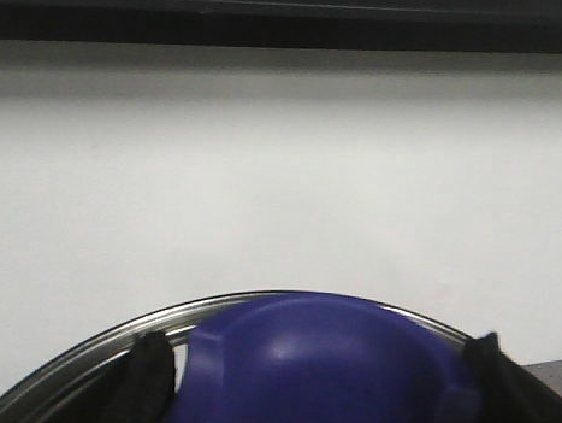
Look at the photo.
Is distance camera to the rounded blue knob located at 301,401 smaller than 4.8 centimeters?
no
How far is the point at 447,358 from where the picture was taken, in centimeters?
10.9 centimeters
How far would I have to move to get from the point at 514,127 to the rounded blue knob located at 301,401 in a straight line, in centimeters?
37.9 centimeters
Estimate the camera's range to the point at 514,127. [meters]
0.435 meters
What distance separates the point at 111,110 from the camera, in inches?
14.2 inches
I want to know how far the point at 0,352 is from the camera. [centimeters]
41.4 centimeters
